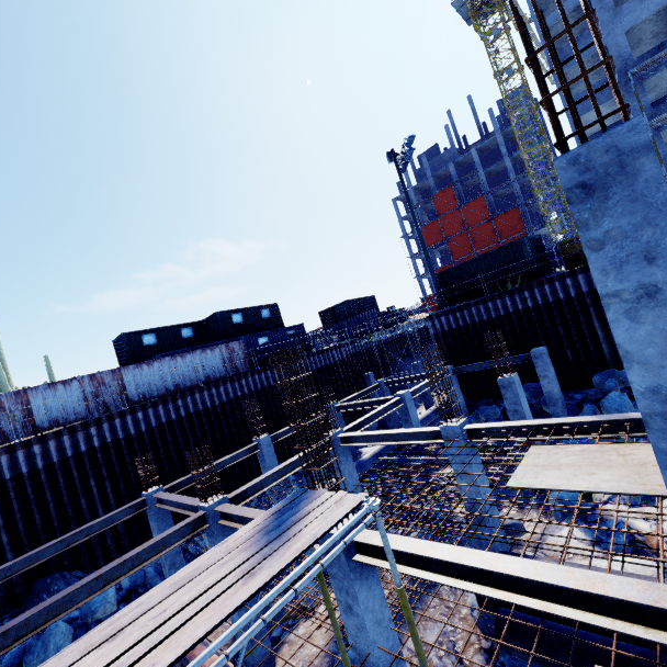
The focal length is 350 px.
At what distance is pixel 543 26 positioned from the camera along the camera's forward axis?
9.78 feet

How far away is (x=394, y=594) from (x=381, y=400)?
874 centimetres

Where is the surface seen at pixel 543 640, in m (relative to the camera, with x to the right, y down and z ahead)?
(3.63, 5.30, 6.07)

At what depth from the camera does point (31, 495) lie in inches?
554

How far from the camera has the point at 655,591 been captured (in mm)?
3374

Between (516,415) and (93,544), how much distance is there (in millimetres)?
18213

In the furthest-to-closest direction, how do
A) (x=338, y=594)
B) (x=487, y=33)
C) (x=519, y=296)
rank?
(x=487, y=33), (x=519, y=296), (x=338, y=594)

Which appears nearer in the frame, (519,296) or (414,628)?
(414,628)

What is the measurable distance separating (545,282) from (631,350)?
58.7ft

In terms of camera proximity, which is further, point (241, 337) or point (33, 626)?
point (241, 337)

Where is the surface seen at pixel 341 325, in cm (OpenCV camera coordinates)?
(105, -106, 4418)

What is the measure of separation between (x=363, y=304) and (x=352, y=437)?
116ft

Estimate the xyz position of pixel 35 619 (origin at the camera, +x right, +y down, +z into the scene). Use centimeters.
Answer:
(-583, 559, 691)

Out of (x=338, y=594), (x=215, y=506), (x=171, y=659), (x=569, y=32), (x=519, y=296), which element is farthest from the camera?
(x=519, y=296)

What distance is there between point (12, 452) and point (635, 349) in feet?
64.0

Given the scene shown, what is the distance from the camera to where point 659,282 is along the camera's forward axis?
273 centimetres

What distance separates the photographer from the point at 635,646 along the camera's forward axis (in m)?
5.51

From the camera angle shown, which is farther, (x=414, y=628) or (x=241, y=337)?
(x=241, y=337)

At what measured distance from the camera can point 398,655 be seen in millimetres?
6165

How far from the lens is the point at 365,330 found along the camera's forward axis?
41767mm

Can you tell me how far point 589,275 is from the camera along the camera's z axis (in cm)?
1710

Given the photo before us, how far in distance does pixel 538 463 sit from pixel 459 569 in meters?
2.73

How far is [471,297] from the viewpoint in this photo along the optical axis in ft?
74.4
